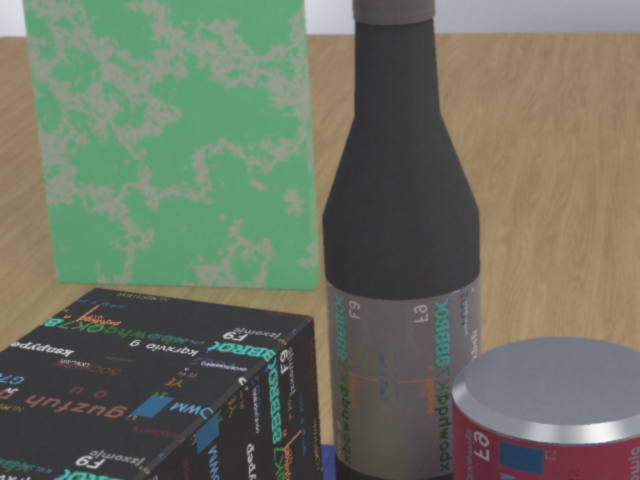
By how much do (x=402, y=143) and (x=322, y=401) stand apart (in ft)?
6.18

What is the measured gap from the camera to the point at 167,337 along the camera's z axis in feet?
0.95

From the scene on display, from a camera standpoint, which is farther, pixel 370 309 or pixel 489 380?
pixel 370 309

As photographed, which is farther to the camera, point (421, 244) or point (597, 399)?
point (421, 244)

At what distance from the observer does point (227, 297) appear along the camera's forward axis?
2.82 meters

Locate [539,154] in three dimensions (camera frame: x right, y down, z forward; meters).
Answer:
(0.549, -0.214, 3.590)

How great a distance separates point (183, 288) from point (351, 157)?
2368 mm

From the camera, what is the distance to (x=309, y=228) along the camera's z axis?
278.0cm

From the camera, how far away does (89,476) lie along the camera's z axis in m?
0.24

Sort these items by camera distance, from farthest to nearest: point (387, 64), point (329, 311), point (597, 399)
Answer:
1. point (329, 311)
2. point (387, 64)
3. point (597, 399)

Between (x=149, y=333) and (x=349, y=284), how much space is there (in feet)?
0.81

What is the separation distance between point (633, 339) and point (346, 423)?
2060 mm

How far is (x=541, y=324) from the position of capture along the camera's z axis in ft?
8.61

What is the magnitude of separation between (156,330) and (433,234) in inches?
9.44

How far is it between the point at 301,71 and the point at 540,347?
86.91 inches

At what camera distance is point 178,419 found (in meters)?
0.26

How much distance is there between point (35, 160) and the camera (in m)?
3.76

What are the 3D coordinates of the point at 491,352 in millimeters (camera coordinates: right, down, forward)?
(59, 39, 492)

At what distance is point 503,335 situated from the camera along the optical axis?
258.6 cm

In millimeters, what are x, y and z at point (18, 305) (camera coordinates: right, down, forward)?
(-595, 129, 2836)

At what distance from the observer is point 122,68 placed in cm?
273.9

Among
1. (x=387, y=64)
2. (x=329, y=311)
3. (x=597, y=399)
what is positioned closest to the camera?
(x=597, y=399)
